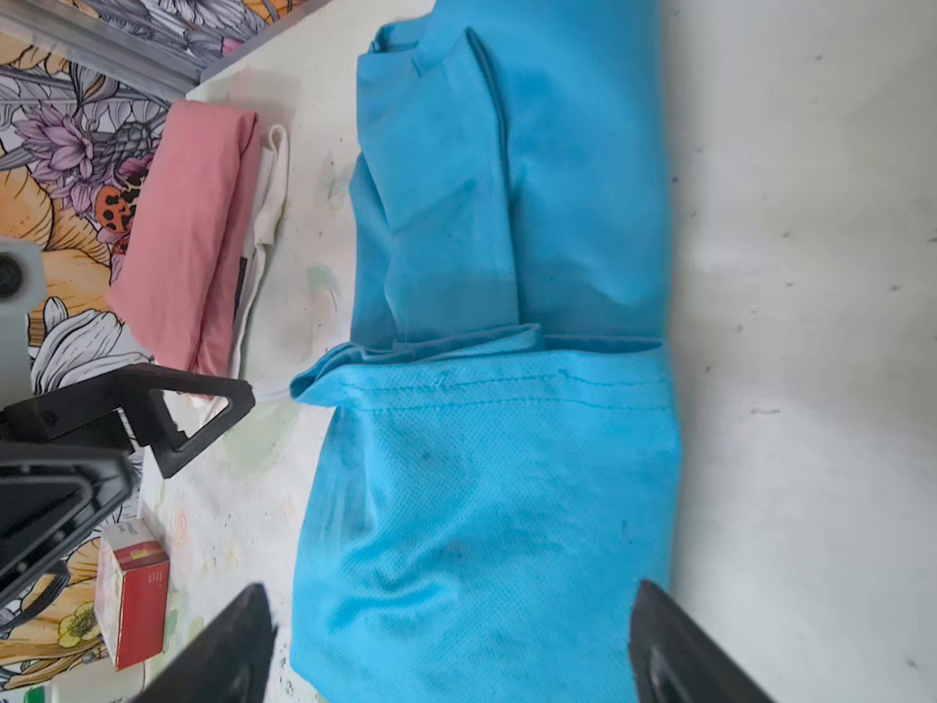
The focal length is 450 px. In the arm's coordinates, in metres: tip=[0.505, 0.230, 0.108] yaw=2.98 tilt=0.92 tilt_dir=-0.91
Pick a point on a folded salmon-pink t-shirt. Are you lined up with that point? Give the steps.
Folded salmon-pink t-shirt: at (183, 243)
Spot straight below the gripper: (616, 526)
Offset right in the image ≈ -0.358 m
Offset up in the image ≈ 0.165 m
Image right, in the arm's axes = (cos(yaw), sin(yaw)) = (cos(2.98), sin(2.98)) = (-0.987, 0.161)
Image up, in the arm's axes = (-sin(yaw), cos(yaw)) = (-0.161, -0.987)
Move = offset right × image right + offset up × image up = -0.358 × (-0.987, 0.161) + 0.165 × (-0.161, -0.987) = (0.327, -0.220) m
Goal = tip + move = (0.505, 0.230) + (0.327, -0.220) = (0.832, 0.010) m
Distance to move = √(0.327² + (-0.220)²) = 0.394 m
Lined up (within 0.02 m)? 0.394 ≥ 0.02, so no
